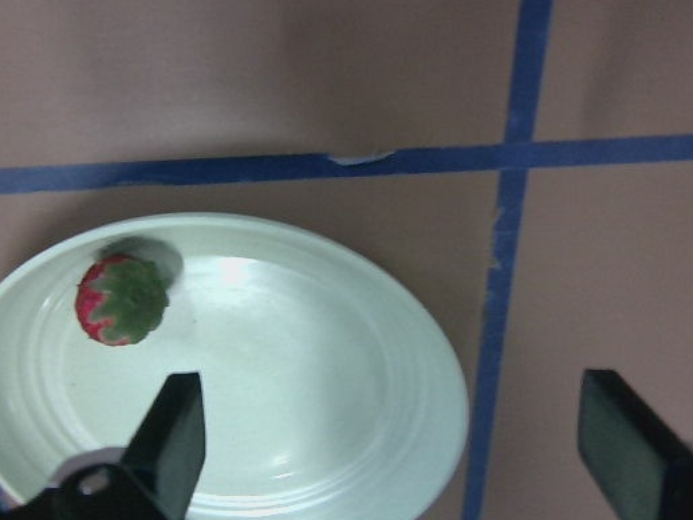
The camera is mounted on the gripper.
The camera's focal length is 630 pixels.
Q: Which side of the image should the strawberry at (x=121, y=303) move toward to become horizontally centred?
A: right
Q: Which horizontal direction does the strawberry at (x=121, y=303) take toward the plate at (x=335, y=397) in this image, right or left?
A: right
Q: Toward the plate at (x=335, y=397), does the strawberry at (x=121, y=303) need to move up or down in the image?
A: down
